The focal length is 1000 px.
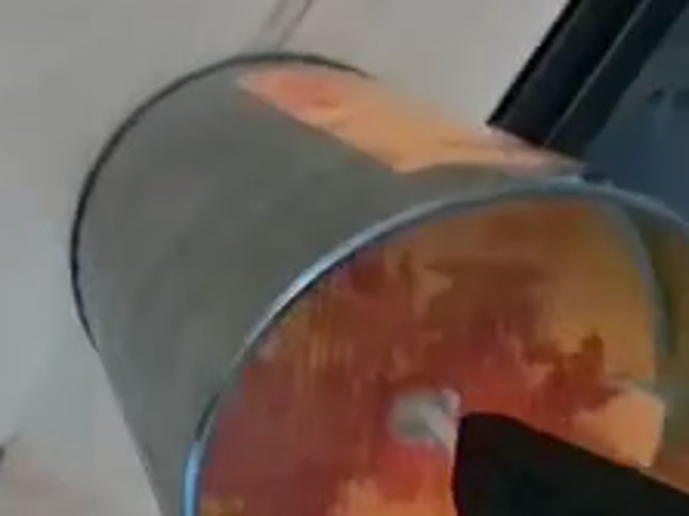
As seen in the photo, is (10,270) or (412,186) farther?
(10,270)

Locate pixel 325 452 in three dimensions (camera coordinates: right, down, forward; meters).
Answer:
(-0.003, 0.026, 0.134)

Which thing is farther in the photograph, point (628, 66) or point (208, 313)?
point (628, 66)

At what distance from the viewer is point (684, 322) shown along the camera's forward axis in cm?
13.4

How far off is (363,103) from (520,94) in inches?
2.78

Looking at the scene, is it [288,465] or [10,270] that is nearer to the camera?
[288,465]

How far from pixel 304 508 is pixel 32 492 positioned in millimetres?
90

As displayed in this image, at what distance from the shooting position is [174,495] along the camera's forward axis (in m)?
0.112

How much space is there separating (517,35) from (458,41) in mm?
12

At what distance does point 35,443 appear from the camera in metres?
0.196

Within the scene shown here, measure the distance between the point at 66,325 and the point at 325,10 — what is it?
77 mm

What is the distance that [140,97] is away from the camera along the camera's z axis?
18.2 centimetres

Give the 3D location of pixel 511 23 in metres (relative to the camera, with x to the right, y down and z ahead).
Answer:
(0.030, -0.045, 0.206)

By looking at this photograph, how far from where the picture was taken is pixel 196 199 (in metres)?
0.138

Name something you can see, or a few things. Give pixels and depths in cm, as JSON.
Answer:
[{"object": "orange candle", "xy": [406, 437], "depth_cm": 13.8}]

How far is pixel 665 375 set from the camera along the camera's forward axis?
138 mm

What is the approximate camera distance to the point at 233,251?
12.0cm

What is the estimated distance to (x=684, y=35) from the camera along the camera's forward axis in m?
0.231
